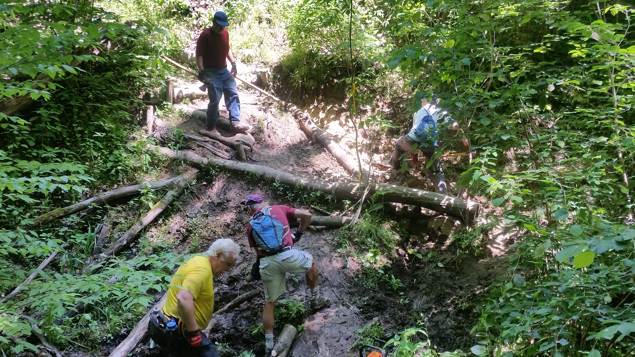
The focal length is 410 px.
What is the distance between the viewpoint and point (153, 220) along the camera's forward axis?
21.4 feet

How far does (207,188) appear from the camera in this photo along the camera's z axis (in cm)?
717

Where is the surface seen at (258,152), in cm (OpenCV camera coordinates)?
(-118, -49, 805)

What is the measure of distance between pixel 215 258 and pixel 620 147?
3.66m

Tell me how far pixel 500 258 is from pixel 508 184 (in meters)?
2.60

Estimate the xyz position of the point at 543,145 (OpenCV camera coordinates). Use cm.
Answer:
(213, -30, 403)

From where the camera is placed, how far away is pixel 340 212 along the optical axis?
6.74 m

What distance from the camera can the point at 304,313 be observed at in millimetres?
5082

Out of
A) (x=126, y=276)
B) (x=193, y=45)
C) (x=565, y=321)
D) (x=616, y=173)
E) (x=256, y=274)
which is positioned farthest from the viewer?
(x=193, y=45)

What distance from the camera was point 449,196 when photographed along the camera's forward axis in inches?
258

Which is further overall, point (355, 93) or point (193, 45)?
point (193, 45)

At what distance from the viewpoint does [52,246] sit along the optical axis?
10.8 feet

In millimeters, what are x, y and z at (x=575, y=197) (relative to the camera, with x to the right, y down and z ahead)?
(2037, 162, 3355)

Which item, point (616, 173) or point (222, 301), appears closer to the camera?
point (616, 173)

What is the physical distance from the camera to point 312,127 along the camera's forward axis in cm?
857

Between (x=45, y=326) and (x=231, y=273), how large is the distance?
7.69 feet

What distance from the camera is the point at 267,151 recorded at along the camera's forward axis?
8143 mm

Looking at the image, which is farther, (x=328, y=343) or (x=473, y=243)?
(x=473, y=243)

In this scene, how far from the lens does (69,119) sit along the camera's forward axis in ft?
23.1

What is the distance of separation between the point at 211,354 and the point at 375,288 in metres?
2.56

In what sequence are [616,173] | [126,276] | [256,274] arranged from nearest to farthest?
[126,276], [616,173], [256,274]

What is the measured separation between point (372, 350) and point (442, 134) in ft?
8.26

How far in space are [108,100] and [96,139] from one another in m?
0.89
